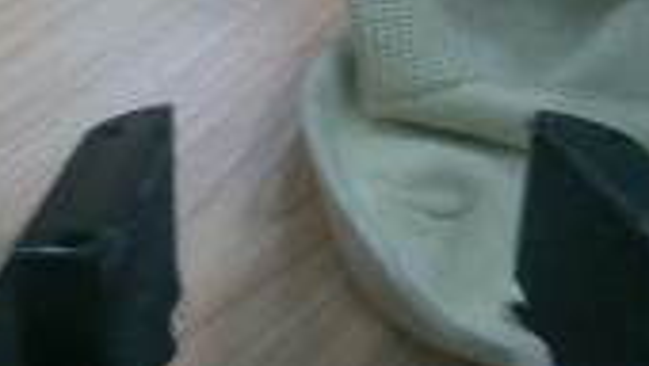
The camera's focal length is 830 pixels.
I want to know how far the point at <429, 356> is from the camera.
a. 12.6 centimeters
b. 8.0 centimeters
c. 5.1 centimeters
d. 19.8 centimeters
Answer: a
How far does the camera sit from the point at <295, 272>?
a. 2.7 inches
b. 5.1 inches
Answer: b
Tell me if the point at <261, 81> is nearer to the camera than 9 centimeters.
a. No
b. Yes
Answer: a
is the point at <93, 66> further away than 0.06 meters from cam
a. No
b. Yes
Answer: b
